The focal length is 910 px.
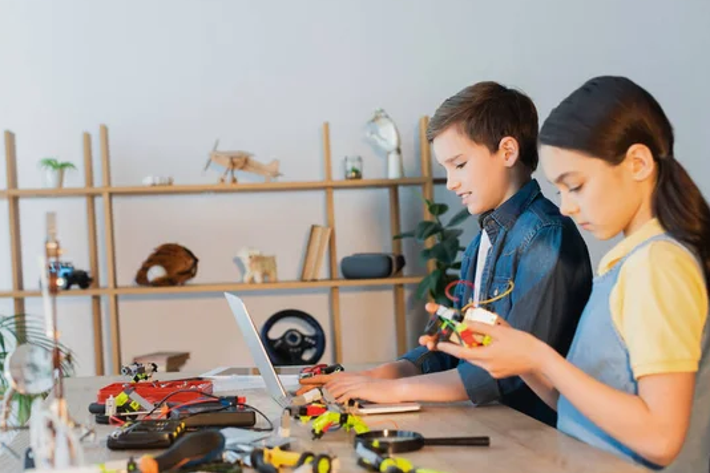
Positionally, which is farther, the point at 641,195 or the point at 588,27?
the point at 588,27

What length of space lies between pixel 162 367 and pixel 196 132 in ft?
3.74

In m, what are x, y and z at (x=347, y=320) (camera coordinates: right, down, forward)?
(-0.04, 0.41, 4.42)

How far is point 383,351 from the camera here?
4.43m

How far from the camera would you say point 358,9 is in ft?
14.5

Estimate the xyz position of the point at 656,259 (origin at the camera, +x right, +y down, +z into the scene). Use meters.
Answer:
(0.44, 0.03, 1.32)

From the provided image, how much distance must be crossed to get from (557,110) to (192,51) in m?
3.09

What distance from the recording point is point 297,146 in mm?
4361

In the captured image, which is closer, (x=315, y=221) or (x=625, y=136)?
(x=625, y=136)

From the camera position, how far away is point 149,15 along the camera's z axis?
4.30 metres

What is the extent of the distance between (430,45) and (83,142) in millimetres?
1713

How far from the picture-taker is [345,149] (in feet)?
14.4

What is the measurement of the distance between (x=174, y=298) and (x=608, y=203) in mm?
3186

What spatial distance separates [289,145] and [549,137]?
2947mm

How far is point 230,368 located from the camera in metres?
2.49

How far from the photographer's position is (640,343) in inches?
50.4

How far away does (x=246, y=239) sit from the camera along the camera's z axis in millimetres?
4334

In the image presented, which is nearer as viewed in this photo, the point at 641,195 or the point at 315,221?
the point at 641,195

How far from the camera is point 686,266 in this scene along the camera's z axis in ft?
4.36

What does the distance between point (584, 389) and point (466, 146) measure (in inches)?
33.5

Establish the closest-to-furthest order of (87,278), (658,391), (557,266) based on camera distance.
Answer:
(658,391), (557,266), (87,278)

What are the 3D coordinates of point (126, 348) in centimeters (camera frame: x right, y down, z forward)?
(-108, 53, 428)

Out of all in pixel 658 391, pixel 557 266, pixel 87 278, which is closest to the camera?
pixel 658 391
